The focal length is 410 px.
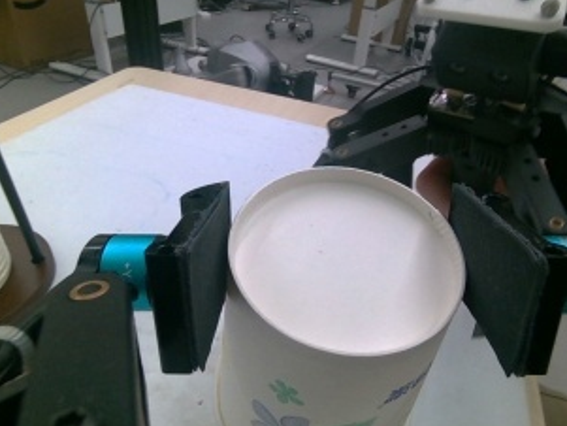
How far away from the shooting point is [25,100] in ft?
6.33

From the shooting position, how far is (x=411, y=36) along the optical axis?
3.07 meters

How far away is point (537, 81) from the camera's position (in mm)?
173

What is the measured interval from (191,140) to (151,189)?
10.2cm

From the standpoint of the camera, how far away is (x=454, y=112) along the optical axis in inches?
7.48

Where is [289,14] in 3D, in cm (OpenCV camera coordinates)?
(4.8, -164.3, 335.3)

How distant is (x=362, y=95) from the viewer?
7.343 feet

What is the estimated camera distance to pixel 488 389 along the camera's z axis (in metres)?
0.25

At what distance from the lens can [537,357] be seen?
2.80 inches

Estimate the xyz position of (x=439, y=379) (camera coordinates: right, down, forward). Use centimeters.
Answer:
(9.8, 10.4, 25.1)

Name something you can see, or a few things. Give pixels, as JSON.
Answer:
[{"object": "paper cup", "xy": [338, 285]}]

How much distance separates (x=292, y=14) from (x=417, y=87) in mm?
3507

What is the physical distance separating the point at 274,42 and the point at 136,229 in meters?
2.90

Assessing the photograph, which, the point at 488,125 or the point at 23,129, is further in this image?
the point at 23,129

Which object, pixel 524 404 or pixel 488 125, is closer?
pixel 488 125

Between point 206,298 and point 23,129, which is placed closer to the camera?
point 206,298

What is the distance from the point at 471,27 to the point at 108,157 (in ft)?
1.21

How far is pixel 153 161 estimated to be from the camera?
42.7cm
